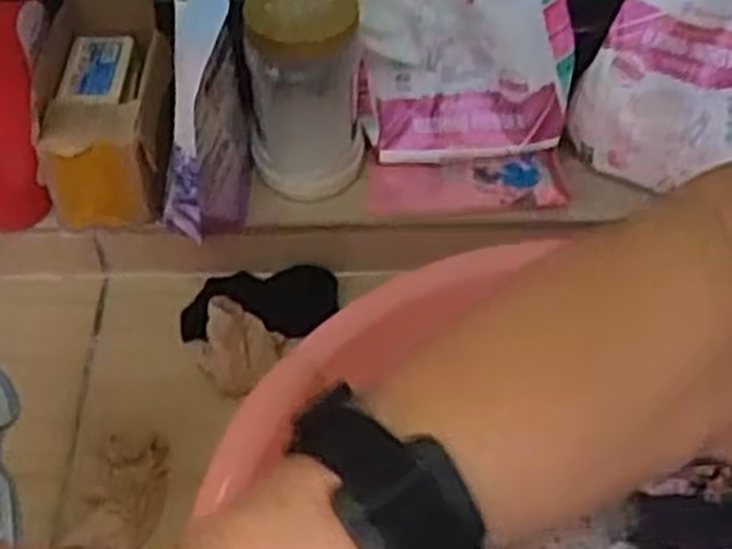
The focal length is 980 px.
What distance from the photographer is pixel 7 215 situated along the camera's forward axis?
32.39 inches

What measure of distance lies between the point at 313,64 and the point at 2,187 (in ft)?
0.928

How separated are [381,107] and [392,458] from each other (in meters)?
0.628

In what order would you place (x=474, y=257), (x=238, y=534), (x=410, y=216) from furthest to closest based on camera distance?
(x=410, y=216), (x=474, y=257), (x=238, y=534)

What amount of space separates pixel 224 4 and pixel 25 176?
26.3 cm

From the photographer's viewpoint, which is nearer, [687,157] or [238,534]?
[238,534]

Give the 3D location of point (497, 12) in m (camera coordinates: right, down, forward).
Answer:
(0.105, -0.209, 0.782)

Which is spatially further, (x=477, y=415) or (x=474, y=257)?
(x=474, y=257)

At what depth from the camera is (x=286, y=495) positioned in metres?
0.283

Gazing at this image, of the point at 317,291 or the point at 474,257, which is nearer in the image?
the point at 474,257

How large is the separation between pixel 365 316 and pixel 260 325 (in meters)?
0.193

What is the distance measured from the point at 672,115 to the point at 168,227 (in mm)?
431

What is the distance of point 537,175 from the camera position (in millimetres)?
857

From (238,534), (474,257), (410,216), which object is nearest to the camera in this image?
(238,534)

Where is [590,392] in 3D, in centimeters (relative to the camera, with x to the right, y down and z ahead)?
(6.7, 3.5, 30.6)

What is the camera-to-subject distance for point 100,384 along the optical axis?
2.664ft

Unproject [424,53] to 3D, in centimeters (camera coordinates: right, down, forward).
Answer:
(5.0, -19.0, 83.9)

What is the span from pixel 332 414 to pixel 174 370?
0.563 metres

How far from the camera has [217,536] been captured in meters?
0.276

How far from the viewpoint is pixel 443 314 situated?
658 mm

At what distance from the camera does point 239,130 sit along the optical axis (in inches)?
34.30

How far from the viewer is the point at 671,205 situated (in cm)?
32.3

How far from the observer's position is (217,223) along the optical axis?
855 mm
